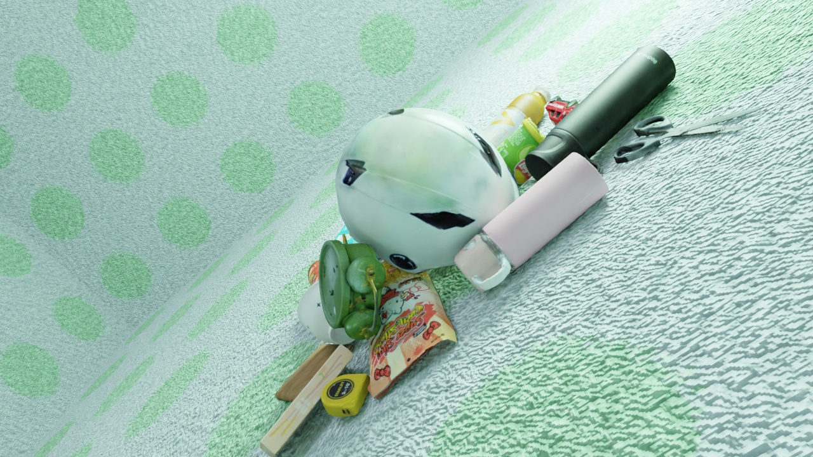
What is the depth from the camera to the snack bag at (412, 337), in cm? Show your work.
Edges: (398, 268), (376, 397)
Physical size across the line of sight ≈ 17.4 cm
Apparent size = √((398 − 376)² + (397 − 268)²) = 131 px
Focal length ≈ 580 px
Depth = focal length × physical size ÷ apparent size = 580 × 17.4 ÷ 131 = 77.0 cm
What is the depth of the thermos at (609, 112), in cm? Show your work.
Edges: (533, 178), (666, 53)
Physical size across the line of sight ≈ 25.0 cm
Apparent size = √((666 − 533)² + (178 − 53)²) = 183 px
Depth = focal length × physical size ÷ apparent size = 580 × 25.0 ÷ 183 = 79.2 cm
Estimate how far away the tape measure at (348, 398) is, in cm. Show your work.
Edges: (321, 394), (367, 394)
Physical size across the line of sight ≈ 5.8 cm
Apparent size = 367 − 321 = 46 px
Depth = focal length × physical size ÷ apparent size = 580 × 5.8 ÷ 46 = 73.1 cm
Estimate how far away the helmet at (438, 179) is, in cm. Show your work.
Edges: (468, 126), (357, 241)
Physical size across the line of sight ≈ 21.6 cm
Apparent size = √((468 − 357)² + (241 − 126)²) = 160 px
Depth = focal length × physical size ÷ apparent size = 580 × 21.6 ÷ 160 = 78.3 cm
